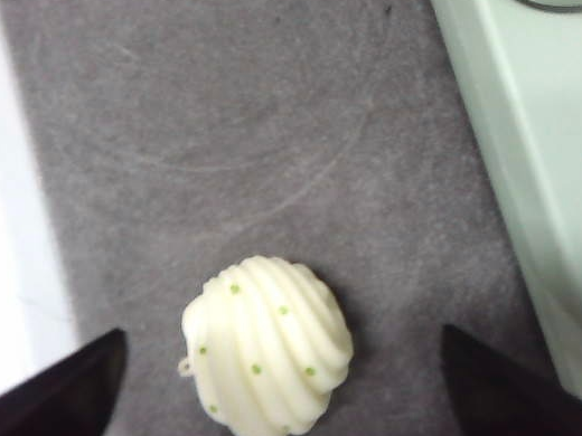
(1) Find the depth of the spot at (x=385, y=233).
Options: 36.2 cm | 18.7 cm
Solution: 18.7 cm
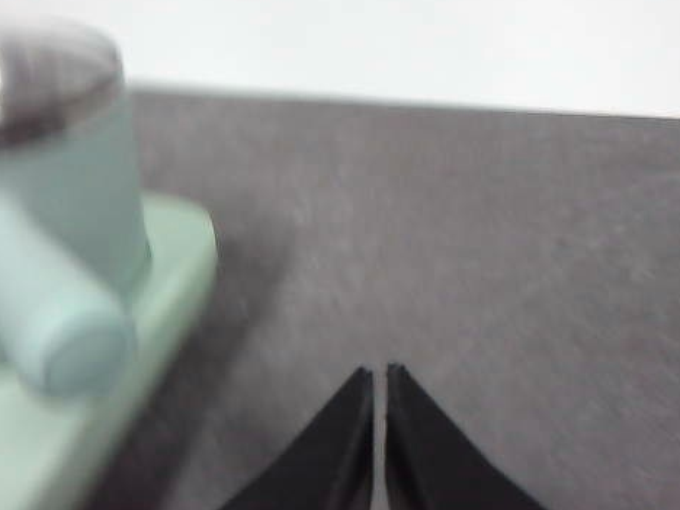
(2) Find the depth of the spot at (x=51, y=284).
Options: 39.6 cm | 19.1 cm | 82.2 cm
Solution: 19.1 cm
